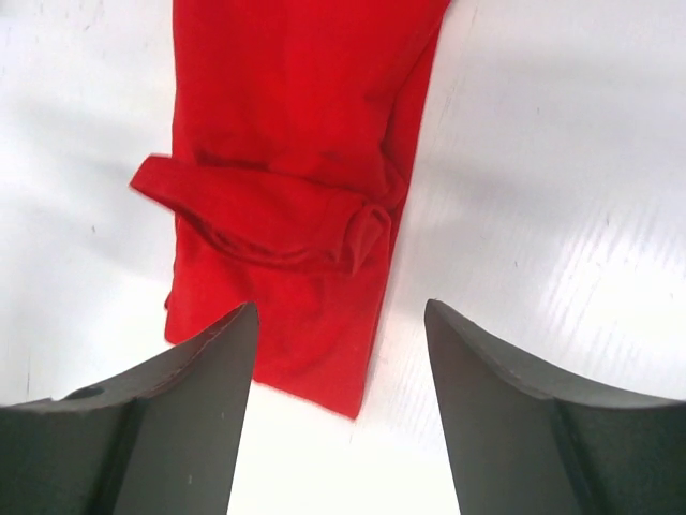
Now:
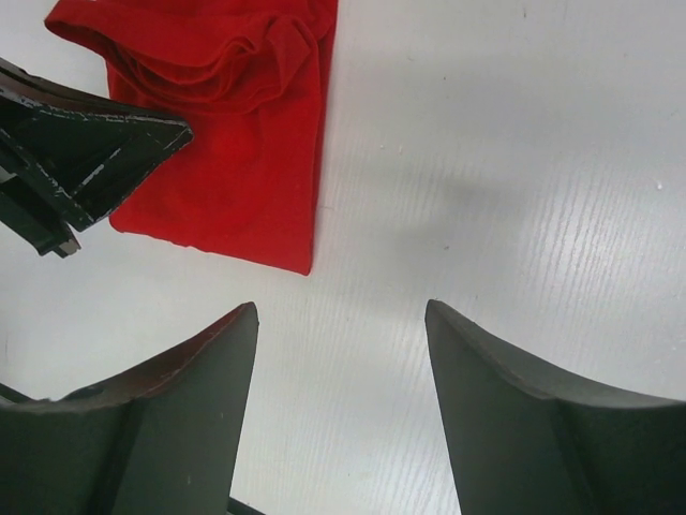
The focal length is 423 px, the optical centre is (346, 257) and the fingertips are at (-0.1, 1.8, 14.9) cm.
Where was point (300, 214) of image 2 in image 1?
[355, 371]
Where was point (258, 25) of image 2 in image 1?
[341, 227]
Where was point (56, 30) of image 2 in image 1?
[137, 191]
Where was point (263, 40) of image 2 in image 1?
[342, 240]
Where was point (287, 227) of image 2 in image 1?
[342, 379]
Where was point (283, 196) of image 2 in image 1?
[341, 352]
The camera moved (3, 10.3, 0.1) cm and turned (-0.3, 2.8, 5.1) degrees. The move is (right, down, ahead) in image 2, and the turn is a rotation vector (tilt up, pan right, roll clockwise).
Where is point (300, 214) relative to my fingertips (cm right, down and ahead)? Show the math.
In image 1: (355, 371)
Lens distortion: small
Without the rotation = (355, 371) rotated by (0.3, -2.8, -5.1) degrees = (344, 368)
Parallax in y = 368 - 214 = 154 px
Pixels from centre = 368 - 257 = 111 px
Depth = (focal length × move down - pixels from centre × move ahead) / parallax = (423 × 10.3 - 111 × 0.1) / 154 = (4356.9 - 11.1) / 154 = 4345.8 / 154 = 28.2 cm
Right of the camera = (x - centre x) × depth / focal length = (300 - 346) × 28.2 / 423 = -3.1 cm
Down from the camera = (y - centre y) × depth / focal length = (214 - 257) × 28.2 / 423 = -2.9 cm
Offset = (right, down, depth) - fingertips = (-3.1, -2.9, 28.2) - (-0.1, 1.8, 14.9) = (-3.0, -4.7, 13.3) cm
Would the fingertips close on that exact spot? no
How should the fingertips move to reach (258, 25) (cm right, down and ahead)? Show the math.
In image 1: (341, 227)
Lens distortion: small
Without the rotation = (341, 227) rotated by (0.3, -2.8, -5.1) degrees = (318, 226)
Parallax in y = 226 - 25 = 201 px
Pixels from centre = 226 - 257 = -31 px
Depth = (focal length × move down - pixels from centre × move ahead) / parallax = (423 × 10.3 - (-31) × 0.1) / 201 = (4356.9 - (-3.1)) / 201 = 4360 / 201 = 21.7 cm
Right of the camera = (x - centre x) × depth / focal length = (258 - 346) × 21.7 / 423 = -4.5 cm
Down from the camera = (y - centre y) × depth / focal length = (25 - 257) × 21.7 / 423 = -11.9 cm
Offset = (right, down, depth) - fingertips = (-4.5, -11.9, 21.7) - (-0.1, 1.8, 14.9) = (-4.4, -13.7, 6.8) cm
Would the fingertips close on that exact spot? no
